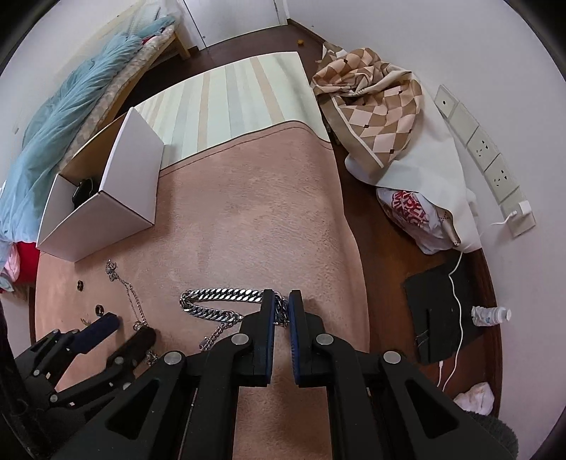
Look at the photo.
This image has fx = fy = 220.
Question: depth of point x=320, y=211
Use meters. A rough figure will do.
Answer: 0.16 m

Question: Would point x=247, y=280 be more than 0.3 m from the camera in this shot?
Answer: No

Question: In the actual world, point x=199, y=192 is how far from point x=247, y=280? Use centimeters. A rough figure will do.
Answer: 9 cm

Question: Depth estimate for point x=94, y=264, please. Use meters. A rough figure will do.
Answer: 0.19 m

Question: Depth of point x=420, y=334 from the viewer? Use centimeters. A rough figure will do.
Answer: 45 cm

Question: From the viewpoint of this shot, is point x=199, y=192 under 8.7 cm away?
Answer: No

